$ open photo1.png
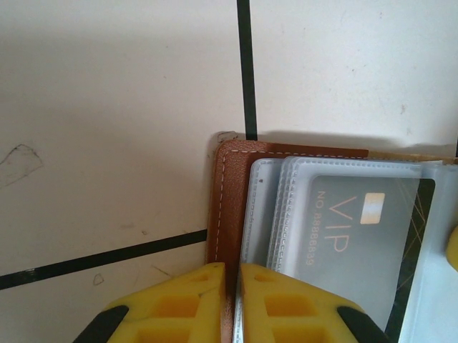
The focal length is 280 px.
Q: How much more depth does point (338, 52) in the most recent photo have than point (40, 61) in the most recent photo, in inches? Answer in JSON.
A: {"value_in": 1.0}
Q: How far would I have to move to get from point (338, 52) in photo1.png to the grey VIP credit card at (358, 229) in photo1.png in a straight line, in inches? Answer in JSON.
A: {"value_in": 2.3}
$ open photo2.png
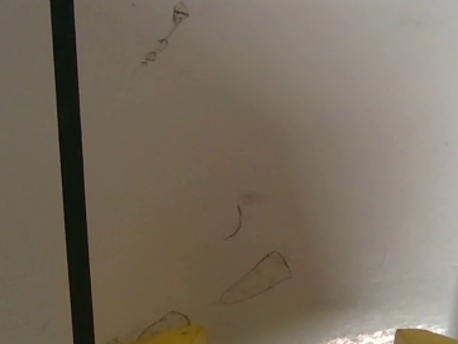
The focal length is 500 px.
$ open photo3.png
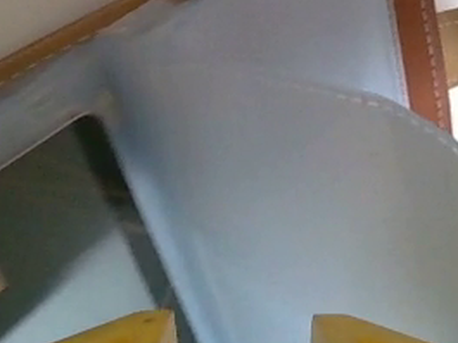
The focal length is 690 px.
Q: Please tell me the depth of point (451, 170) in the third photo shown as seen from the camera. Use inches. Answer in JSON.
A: {"value_in": 3.2}
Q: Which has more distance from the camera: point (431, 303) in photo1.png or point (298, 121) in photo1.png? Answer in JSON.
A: {"value": "point (431, 303) in photo1.png"}
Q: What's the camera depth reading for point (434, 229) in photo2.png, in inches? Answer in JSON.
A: {"value_in": 4.2}
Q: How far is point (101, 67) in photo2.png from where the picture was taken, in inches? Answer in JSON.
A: {"value_in": 3.7}
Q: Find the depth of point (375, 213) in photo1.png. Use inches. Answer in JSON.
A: {"value_in": 3.8}
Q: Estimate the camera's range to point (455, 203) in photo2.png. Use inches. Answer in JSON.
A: {"value_in": 4.2}
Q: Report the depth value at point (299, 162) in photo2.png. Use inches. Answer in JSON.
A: {"value_in": 4.0}
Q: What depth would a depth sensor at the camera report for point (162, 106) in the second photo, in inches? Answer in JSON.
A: {"value_in": 3.8}
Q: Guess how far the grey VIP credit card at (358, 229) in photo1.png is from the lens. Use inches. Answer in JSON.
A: {"value_in": 3.7}
